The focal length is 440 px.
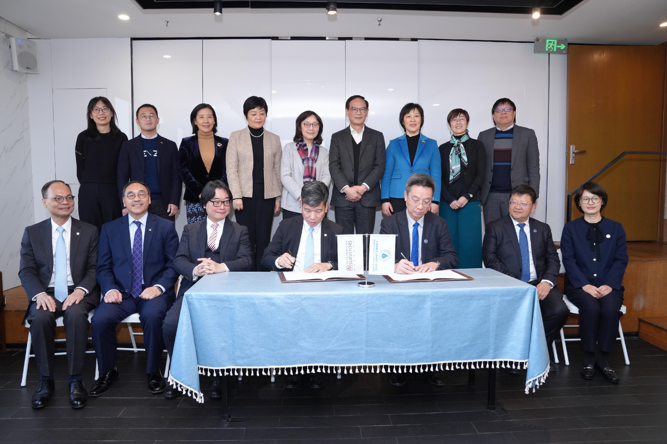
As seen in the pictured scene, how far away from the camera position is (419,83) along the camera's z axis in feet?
17.3

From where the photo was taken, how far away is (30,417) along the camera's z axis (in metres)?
2.51

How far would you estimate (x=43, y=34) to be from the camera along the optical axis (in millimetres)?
4938

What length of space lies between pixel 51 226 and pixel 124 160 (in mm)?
1251

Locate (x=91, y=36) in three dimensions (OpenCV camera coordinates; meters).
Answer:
(-2.74, -2.11, 5.00)

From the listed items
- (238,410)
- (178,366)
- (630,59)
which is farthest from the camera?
(630,59)

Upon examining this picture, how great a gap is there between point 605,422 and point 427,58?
415cm

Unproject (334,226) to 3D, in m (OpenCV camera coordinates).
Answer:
(0.01, 0.03, 3.03)

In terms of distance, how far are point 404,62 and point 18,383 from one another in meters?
4.74

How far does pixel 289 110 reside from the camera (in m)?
5.20

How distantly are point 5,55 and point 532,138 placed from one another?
5.55m

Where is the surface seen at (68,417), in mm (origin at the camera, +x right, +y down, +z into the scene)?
(-1506, 1114, 2516)

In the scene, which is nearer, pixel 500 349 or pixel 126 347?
pixel 500 349

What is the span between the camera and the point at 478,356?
2.28 m

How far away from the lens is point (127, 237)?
3.07m

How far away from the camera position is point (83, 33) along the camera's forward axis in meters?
4.91

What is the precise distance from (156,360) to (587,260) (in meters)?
3.19

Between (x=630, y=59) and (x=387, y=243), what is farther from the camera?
(x=630, y=59)

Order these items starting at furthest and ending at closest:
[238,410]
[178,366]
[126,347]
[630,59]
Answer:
[630,59], [126,347], [238,410], [178,366]

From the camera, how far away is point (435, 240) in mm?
3047

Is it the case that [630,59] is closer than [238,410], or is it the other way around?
[238,410]

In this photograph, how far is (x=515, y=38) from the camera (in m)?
5.19

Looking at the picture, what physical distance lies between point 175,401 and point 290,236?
1.25 m
